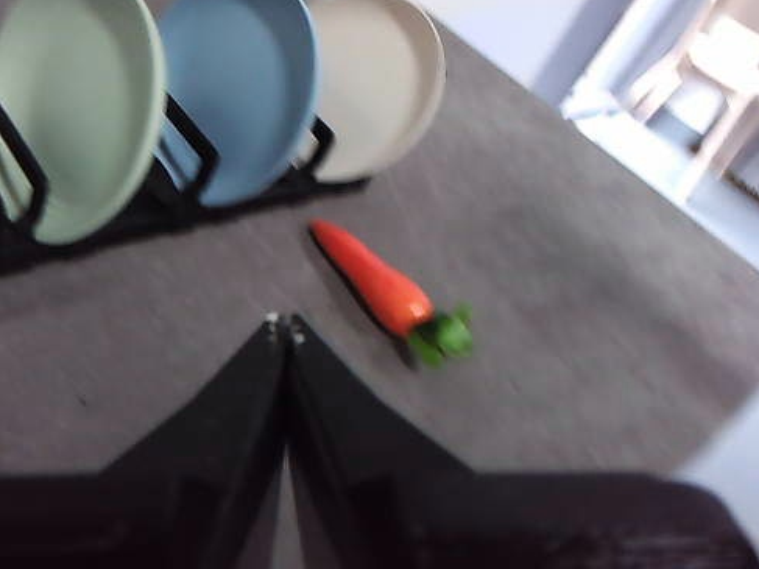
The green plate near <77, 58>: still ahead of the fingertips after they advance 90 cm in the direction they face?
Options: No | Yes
No
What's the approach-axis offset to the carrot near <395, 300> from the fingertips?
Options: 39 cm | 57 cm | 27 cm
39 cm
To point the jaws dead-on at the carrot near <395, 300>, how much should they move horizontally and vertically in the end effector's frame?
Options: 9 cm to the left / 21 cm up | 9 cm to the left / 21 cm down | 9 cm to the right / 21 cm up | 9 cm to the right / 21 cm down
9 cm to the right / 21 cm down
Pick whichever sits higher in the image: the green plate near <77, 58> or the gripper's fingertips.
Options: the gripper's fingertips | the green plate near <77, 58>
the green plate near <77, 58>
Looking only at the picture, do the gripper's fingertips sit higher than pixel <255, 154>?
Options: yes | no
no
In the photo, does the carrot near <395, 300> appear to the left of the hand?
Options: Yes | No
No
